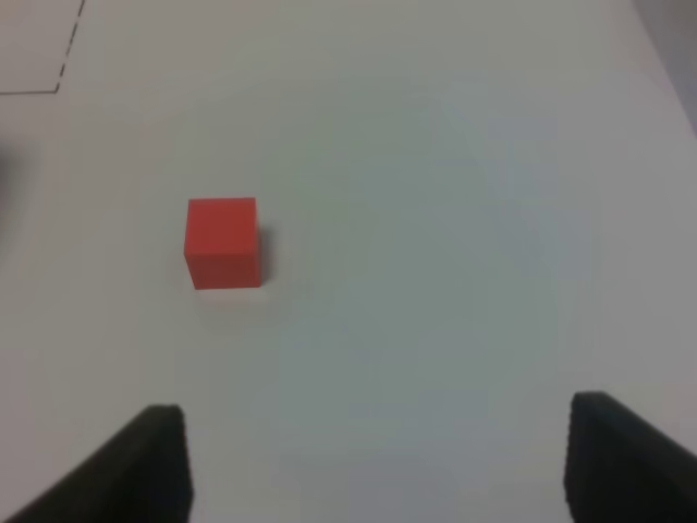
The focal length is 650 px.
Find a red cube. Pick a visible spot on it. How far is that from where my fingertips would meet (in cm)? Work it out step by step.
Where the fingertips would meet: pixel (371, 434), depth ≈ 12.0 cm
Red cube: pixel (221, 244), depth ≈ 38.1 cm
Forward = object depth − fingertip depth = 38.1 − 12.0 = 26.1 cm
Right of the fingertips ≈ -7.7 cm
Down from the fingertips ≈ -4.3 cm
Total distance = √(forward² + right² + down²) = √(26.1² + (-7.7)² + (-4.3)²) = 27.5 cm
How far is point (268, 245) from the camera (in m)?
0.43
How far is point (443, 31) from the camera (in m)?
0.56
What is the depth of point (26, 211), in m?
0.44
